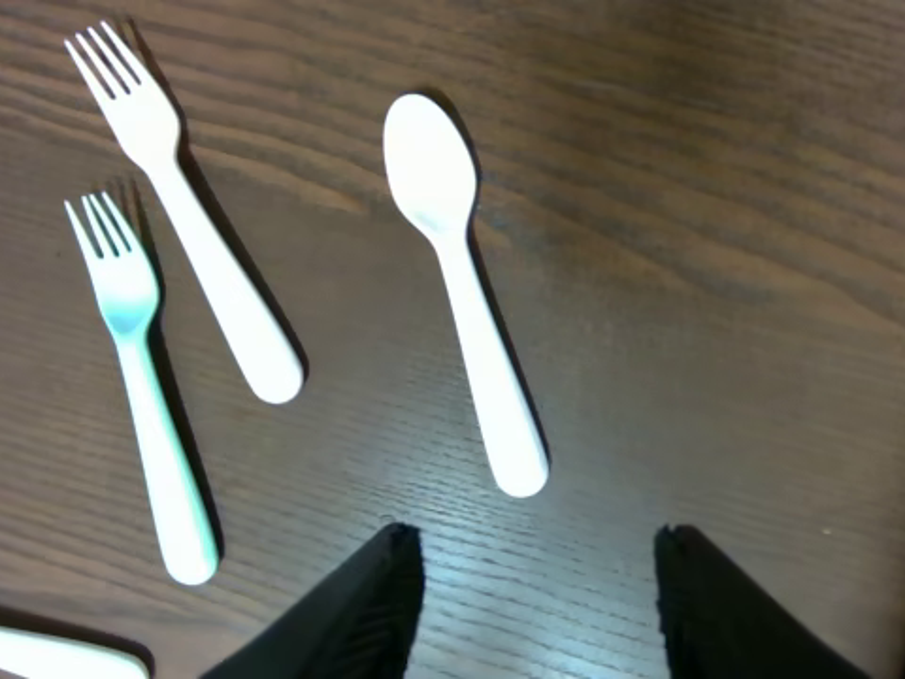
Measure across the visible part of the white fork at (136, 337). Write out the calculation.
Real span: about 16.2 cm
Endpoints: (98, 198), (204, 582)
Apparent span = sqrt((204 - 98)^2 + (582 - 198)^2) = 398 px
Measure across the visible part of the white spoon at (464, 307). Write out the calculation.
Real span: about 16.0 cm
Endpoints: (412, 95), (511, 494)
Apparent span = sqrt((511 - 412)^2 + (494 - 95)^2) = 411 px
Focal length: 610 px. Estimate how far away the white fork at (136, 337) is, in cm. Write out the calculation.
Depth = focal length * real span / apparent span = 610 * 16.2 / 398 = 24.8 cm
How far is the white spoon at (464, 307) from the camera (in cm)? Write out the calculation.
Depth = focal length * real span / apparent span = 610 * 16.0 / 411 = 23.7 cm
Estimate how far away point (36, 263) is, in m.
0.251
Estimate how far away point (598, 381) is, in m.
0.246
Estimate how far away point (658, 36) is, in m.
0.237
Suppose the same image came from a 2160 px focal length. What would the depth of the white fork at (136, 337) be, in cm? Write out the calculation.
Depth = focal length * real span / apparent span = 2160 * 16.2 / 398 = 87.9 cm
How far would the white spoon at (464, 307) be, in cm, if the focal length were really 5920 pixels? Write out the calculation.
Depth = focal length * real span / apparent span = 5920 * 16.0 / 411 = 230.5 cm
